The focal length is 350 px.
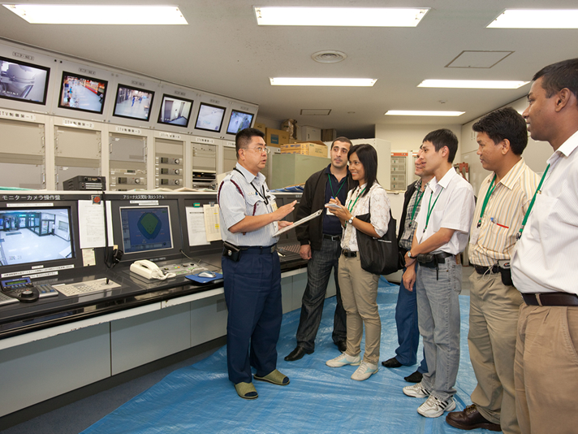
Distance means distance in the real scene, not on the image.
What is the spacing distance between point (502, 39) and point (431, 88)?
1609 mm

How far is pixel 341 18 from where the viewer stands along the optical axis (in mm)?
3093

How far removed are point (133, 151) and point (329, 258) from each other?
3584 mm

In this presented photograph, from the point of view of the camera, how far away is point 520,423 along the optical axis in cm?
117

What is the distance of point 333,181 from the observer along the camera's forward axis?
8.62 feet

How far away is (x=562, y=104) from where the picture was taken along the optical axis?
1.04 m

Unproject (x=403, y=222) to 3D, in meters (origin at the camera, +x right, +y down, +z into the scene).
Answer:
(0.80, 0.04, 2.41)

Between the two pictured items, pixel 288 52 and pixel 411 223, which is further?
pixel 288 52

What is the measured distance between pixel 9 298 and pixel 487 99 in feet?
21.2

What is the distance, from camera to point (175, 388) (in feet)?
7.02

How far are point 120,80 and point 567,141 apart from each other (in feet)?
16.0

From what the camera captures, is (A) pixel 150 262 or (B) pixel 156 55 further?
(B) pixel 156 55

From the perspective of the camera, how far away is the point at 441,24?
124 inches

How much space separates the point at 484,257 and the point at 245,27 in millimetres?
2944

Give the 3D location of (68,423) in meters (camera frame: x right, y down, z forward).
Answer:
(-1.15, 1.08, 1.85)

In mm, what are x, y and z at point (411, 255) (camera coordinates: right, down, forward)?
(699, 219, 1965)

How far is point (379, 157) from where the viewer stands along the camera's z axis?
5324 mm

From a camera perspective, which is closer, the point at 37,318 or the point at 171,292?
the point at 37,318

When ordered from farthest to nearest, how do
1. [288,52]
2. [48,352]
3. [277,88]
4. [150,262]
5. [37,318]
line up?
[277,88]
[288,52]
[150,262]
[48,352]
[37,318]

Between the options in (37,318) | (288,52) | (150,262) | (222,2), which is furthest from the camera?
(288,52)

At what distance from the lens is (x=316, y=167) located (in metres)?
5.78

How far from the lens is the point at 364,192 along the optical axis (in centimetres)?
226

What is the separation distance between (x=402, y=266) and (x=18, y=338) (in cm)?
203
